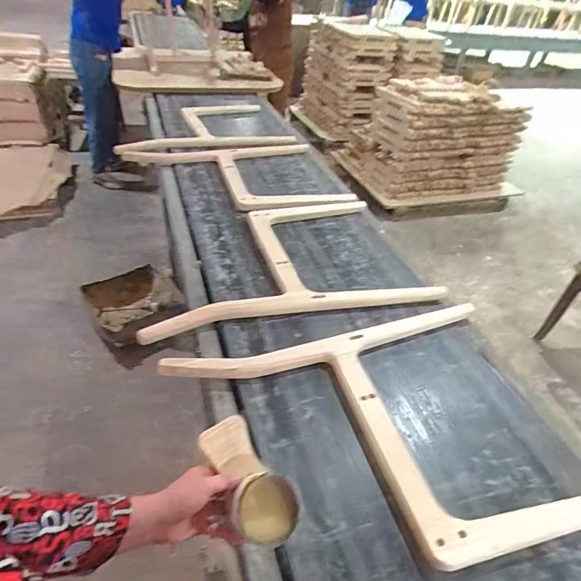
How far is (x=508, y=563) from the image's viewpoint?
0.648 metres

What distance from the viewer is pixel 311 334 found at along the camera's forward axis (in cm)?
100.0

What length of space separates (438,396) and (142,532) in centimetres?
63.7

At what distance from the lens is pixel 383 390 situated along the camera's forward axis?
2.882ft

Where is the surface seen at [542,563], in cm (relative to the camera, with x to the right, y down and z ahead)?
(39.3, 42.5, 64.8)

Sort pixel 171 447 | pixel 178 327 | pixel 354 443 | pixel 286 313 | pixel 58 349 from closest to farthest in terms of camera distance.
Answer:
pixel 354 443
pixel 178 327
pixel 286 313
pixel 171 447
pixel 58 349

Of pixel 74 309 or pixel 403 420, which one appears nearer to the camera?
pixel 403 420

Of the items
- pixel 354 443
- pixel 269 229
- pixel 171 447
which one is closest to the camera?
pixel 354 443

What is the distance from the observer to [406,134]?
2653 mm

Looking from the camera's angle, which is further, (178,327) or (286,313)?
(286,313)

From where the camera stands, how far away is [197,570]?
119.2 centimetres

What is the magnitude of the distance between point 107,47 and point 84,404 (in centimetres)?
180.9

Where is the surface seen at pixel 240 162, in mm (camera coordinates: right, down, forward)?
(-200, -516, 1669)

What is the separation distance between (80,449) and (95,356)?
392mm

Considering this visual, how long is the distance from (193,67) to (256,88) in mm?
372

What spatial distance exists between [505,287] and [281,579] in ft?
7.958

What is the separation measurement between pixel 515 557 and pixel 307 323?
588mm

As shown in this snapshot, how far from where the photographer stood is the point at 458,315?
1.059 metres

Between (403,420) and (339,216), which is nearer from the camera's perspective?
(403,420)

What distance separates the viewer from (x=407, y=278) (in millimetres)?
1216

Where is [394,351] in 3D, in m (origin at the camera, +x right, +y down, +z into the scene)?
(0.246, 0.144, 0.981)

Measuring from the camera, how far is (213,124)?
204.5 cm

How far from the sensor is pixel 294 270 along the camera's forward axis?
1.134 metres
